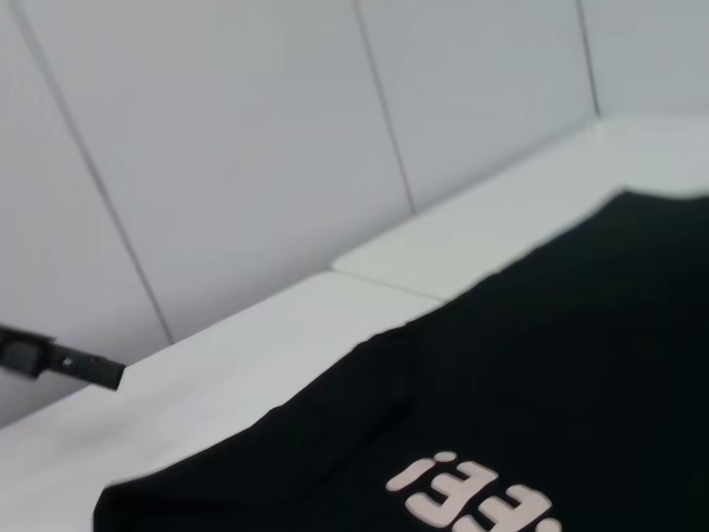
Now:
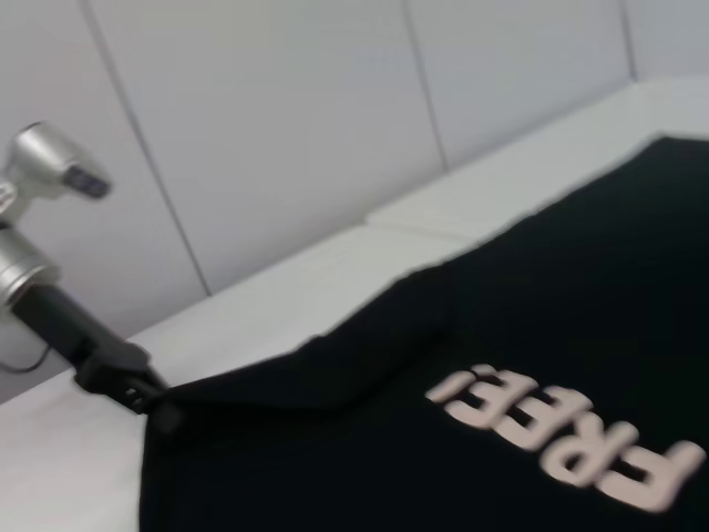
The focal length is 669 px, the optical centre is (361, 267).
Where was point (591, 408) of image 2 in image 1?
[549, 509]
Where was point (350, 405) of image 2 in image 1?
[307, 491]
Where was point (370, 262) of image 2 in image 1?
[334, 317]
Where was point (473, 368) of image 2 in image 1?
[437, 456]
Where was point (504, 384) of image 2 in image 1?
[466, 476]
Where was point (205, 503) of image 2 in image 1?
out of view
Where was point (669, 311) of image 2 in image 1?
[630, 397]
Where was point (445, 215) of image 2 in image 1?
[411, 266]
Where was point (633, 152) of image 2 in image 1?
[596, 206]
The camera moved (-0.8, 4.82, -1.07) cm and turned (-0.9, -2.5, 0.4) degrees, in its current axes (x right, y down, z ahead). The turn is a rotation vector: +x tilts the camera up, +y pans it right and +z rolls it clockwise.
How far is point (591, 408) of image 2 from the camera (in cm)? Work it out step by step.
Same point in image 1: (549, 509)
Lens distortion: small
With the camera's turn undone = (549, 509) rotated by (0.9, 2.5, -0.4) degrees = (581, 499)
Disparity in y = 499 - 408 = 91 px
Pixels from centre = 499 - 267 = 232 px
Depth = (focal length * move down - pixels from centre * move ahead) / disparity = (669 * 4.82 - 232 * (-1.07)) / 91 = (3224.58 - (-248.24)) / 91 = 3472.82 / 91 = 38.2 cm
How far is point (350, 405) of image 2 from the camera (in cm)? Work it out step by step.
Same point in image 1: (307, 491)
Lens distortion: small
With the camera's turn undone = (307, 491) rotated by (0.9, 2.5, -0.4) degrees = (338, 479)
Disparity in y = 479 - 405 = 74 px
Pixels from centre = 479 - 267 = 212 px
Depth = (focal length * move down - pixels from centre * move ahead) / disparity = (669 * 4.82 - 212 * (-1.07)) / 74 = (3224.58 - (-226.84)) / 74 = 3451.42 / 74 = 46.6 cm
